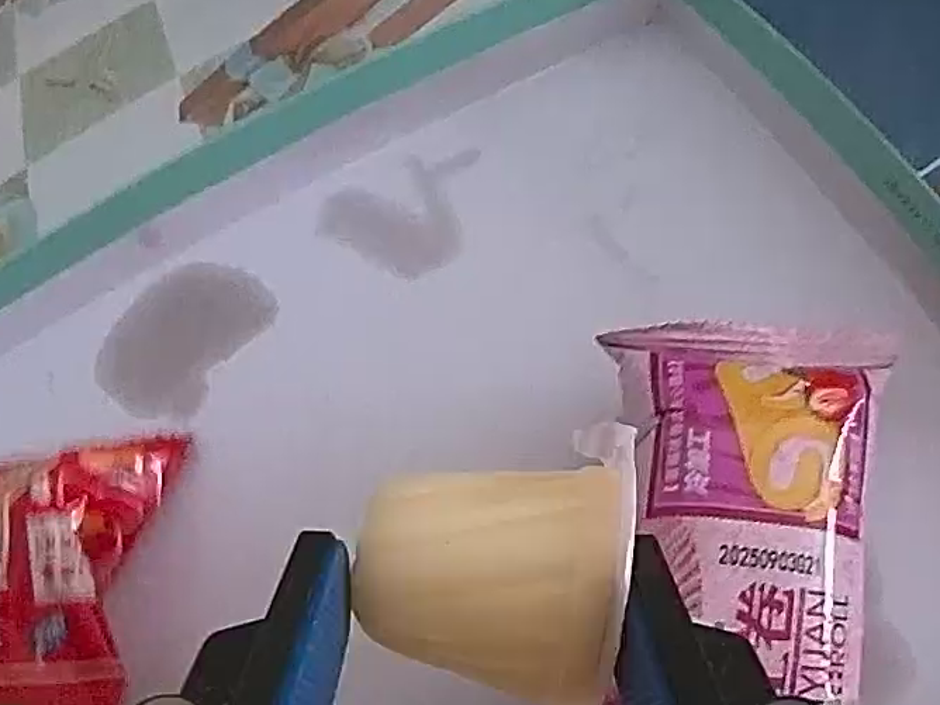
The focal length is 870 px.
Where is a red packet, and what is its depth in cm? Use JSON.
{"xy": [42, 576], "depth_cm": 17.2}
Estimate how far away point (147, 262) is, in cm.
24.7
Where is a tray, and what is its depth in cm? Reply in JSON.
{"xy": [873, 162], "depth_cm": 19.7}
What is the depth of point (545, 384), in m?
0.209
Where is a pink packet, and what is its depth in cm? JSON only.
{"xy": [759, 504], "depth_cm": 14.9}
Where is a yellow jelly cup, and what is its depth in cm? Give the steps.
Location: (491, 587)
Edge pixels: (356, 548), (626, 590)
Size in pixels = √((626 − 356)² + (590 − 548)²) = 273 px
Physical size ≈ 3.7 cm
Depth = focal length × physical size / size in pixels = 870 × 3.7 / 273 = 11.8 cm
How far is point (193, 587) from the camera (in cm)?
20.0
